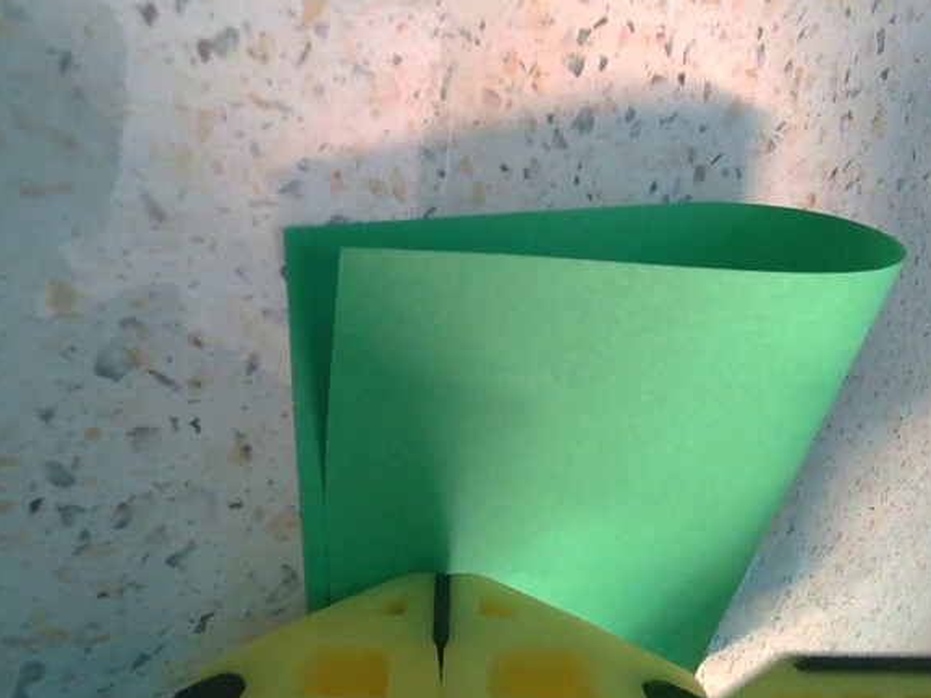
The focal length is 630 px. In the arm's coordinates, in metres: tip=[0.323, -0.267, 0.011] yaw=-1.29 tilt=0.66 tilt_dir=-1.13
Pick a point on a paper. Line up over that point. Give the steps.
Paper: pixel (564, 408)
Where the gripper would land: (432, 597)
Gap right in the picture ~ 0.016 m
Gap up in the picture ~ 0.030 m
Picture right, in the arm's axes = (cos(yaw), sin(yaw)) = (cos(-1.29), sin(-1.29)) = (0.277, -0.961)
Picture up, in the arm's axes = (-sin(yaw), cos(yaw)) = (0.961, 0.277)
Move = gap right * picture right + gap up * picture up = 0.016 * (0.277, -0.961) + 0.030 * (0.961, 0.277) = (0.033, -0.007) m
Target = tip + move = (0.323, -0.267) + (0.033, -0.007) = (0.356, -0.274) m
Distance to move = sqrt(0.033**2 + (-0.007)**2) = 0.034 m
Lined up already (within 0.02 m)? 0.034 >= 0.02, so no
